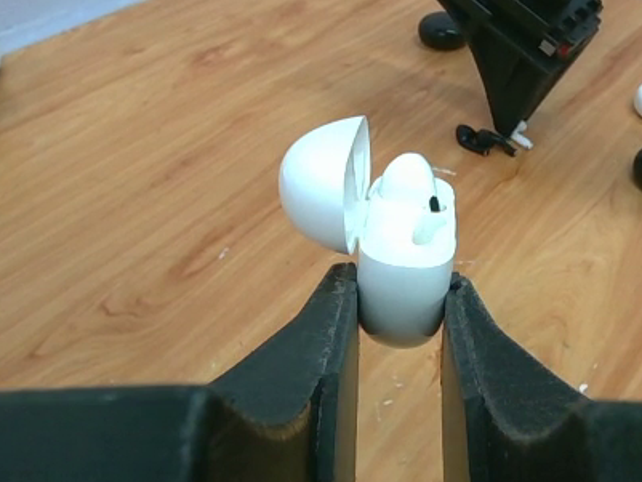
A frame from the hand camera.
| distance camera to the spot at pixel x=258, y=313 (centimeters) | 35.4 |
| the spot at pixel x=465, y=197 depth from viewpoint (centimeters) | 40.8 |
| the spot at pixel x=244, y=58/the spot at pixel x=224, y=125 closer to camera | spot at pixel x=224, y=125 |
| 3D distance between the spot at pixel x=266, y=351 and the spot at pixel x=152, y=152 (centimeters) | 40.2 |
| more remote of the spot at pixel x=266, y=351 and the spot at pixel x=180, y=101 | spot at pixel x=180, y=101 |
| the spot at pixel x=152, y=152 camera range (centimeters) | 47.0 |
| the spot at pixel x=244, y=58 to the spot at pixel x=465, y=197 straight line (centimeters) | 26.6 |
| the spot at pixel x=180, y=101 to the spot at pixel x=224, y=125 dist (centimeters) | 5.6 |
